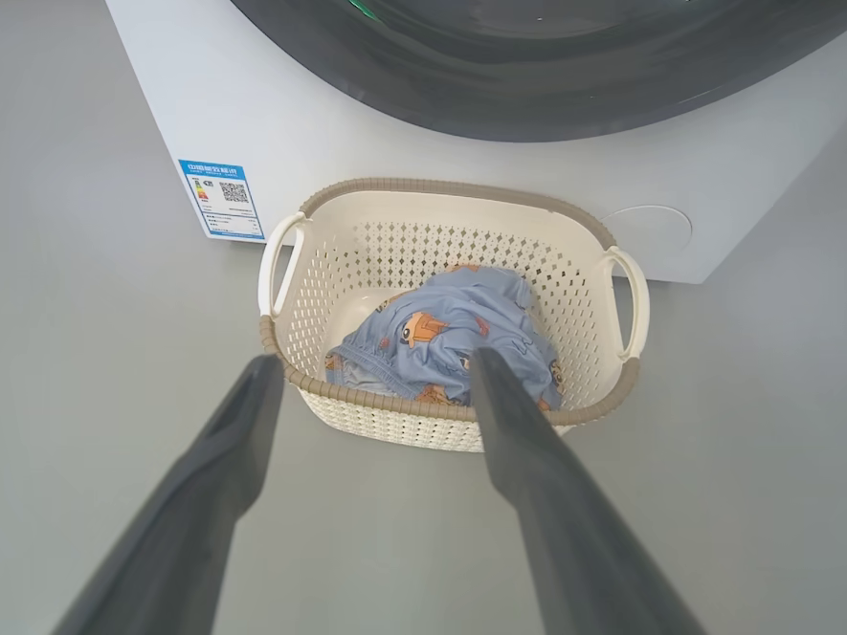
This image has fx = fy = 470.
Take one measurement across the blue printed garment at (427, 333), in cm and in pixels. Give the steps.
Actual size ~ 17.8 cm
Opposite edges: (356, 330), (546, 339)
Apparent size = sqrt((546 - 356)**2 + (339 - 330)**2) = 190 px
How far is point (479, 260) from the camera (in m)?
0.486
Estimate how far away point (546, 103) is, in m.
0.320
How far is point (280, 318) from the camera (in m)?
0.363
